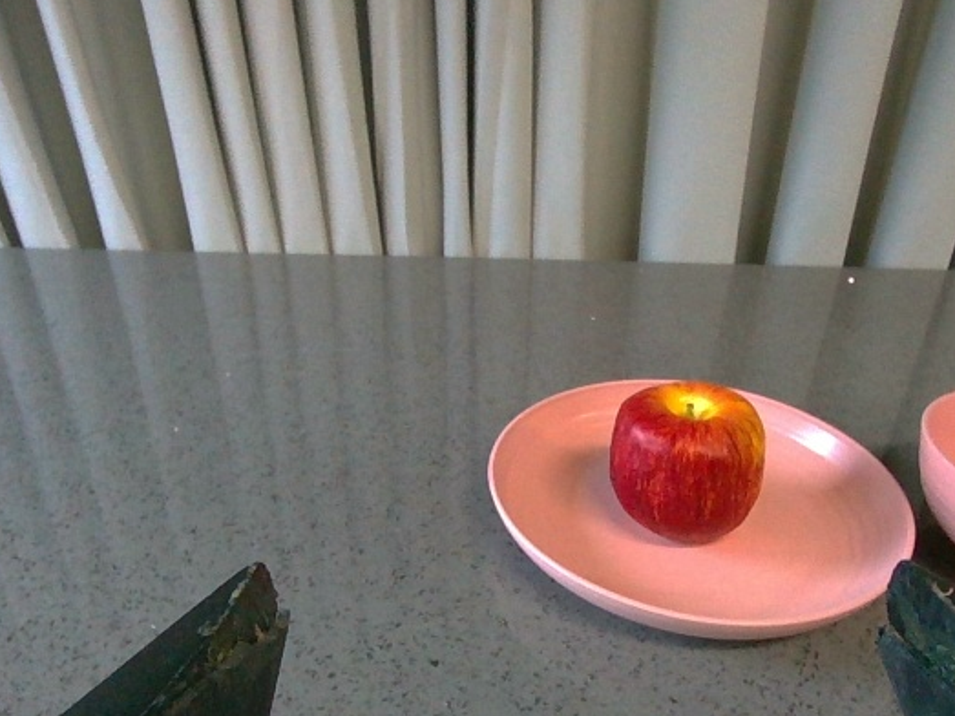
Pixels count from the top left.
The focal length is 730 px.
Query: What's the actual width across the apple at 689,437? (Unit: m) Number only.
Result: 0.064
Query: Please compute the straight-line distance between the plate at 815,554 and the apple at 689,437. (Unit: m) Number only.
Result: 0.090
